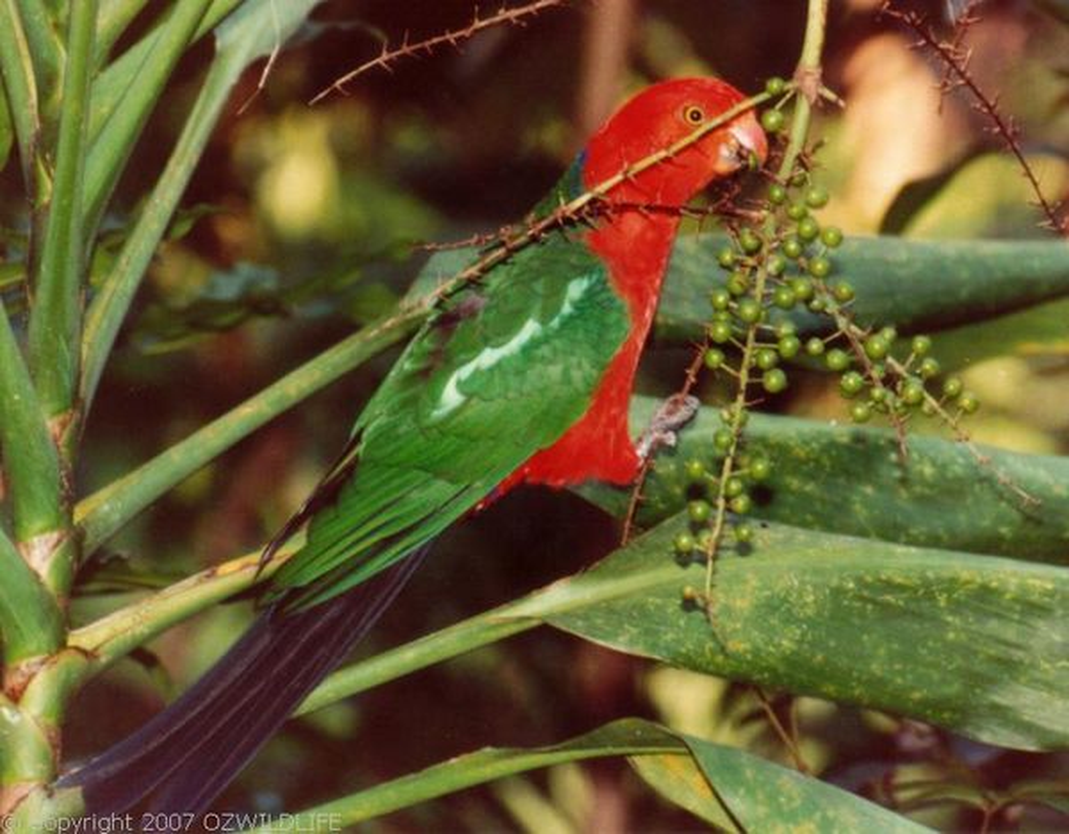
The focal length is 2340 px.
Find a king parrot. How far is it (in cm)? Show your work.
Pixel: (455, 437)
Endpoints: (118, 811), (738, 95)
Apparent size = sqrt((738 - 118)^2 + (811 - 95)^2) = 947 px
True size ≈ 38.0 cm
Distance = focal length * true size / apparent size = 2340 * 38.0 / 947 = 93.9 cm
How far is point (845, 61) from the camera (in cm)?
138.6
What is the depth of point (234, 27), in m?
0.927
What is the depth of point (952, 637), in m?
0.832
